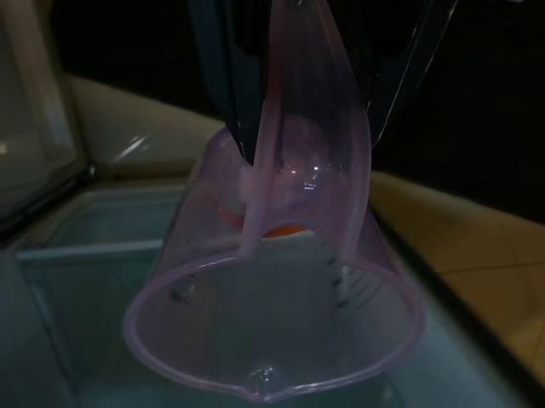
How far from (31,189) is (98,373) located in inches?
11.82

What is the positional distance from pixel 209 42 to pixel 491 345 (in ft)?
0.877

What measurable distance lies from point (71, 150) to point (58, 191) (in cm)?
8.2

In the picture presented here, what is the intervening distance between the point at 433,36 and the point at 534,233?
101.1 cm

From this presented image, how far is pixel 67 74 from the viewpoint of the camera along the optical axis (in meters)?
0.605

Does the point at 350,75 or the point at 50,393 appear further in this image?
the point at 50,393

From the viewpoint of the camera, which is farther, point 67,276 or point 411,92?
point 67,276

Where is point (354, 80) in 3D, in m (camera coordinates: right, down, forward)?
(0.019, -0.030, 0.077)

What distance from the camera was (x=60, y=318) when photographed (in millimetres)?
477

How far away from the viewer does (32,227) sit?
477mm

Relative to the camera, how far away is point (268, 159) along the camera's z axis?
2.89 inches

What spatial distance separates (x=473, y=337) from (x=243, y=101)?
25.7 centimetres

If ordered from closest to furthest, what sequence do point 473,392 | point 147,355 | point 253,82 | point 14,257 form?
point 253,82, point 147,355, point 473,392, point 14,257

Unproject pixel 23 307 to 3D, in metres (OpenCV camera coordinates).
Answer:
(-0.325, 0.127, 0.431)

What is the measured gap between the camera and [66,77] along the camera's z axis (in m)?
0.605

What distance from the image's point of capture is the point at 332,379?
0.122 meters

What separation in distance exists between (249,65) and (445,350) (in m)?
0.263

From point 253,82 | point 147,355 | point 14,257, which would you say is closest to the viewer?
point 253,82

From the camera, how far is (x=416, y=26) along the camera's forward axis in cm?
6.1

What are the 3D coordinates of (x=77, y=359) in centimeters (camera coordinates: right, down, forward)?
(-29.7, 22.8, 50.4)

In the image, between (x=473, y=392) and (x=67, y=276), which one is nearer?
(x=473, y=392)

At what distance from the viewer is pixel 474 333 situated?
24.3 centimetres

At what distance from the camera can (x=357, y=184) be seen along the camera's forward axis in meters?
0.076
